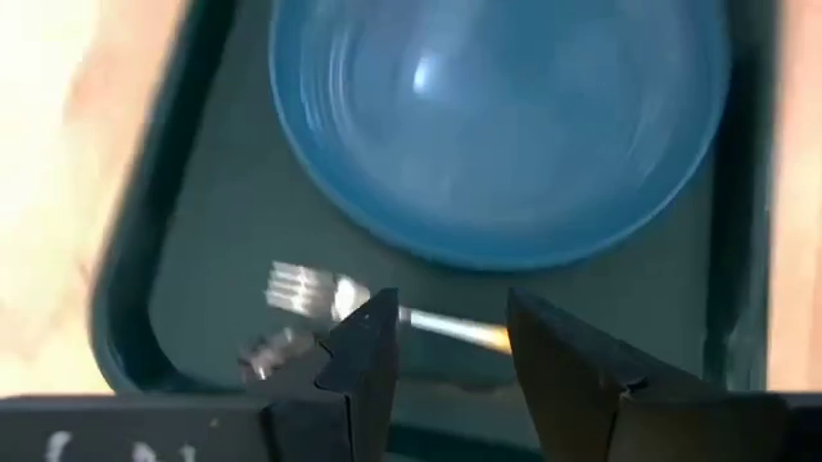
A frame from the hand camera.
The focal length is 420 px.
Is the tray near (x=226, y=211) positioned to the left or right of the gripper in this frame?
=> left
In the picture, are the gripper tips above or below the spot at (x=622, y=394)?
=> above
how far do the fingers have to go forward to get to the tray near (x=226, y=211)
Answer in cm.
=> about 16.3 centimeters
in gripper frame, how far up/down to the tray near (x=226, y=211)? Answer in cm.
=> down by 2.2 centimeters
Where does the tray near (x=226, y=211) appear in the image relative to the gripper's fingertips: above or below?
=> above
